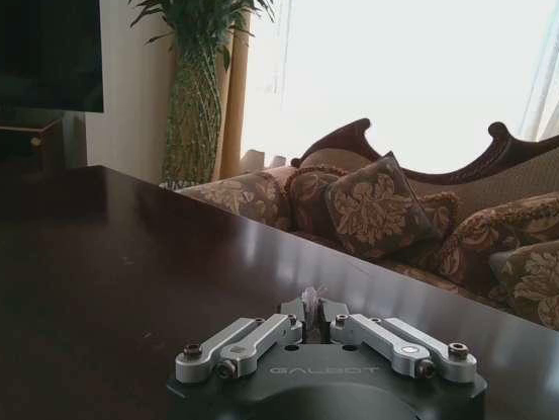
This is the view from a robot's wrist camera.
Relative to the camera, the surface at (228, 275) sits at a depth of 0.50 metres.
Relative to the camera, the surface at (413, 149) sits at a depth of 2.26 metres.
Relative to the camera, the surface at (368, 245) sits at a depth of 1.42 metres.
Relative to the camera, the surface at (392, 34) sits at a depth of 2.19 metres.
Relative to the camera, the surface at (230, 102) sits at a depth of 2.77 metres.
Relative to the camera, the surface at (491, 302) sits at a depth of 1.25 metres.
